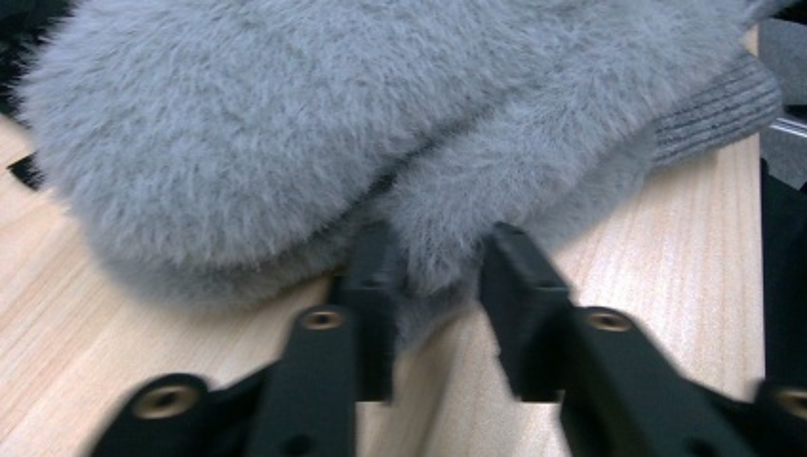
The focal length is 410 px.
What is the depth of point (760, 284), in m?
0.14
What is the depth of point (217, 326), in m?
0.13
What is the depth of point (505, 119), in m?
0.10
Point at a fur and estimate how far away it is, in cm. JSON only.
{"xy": [334, 122], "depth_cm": 10.4}
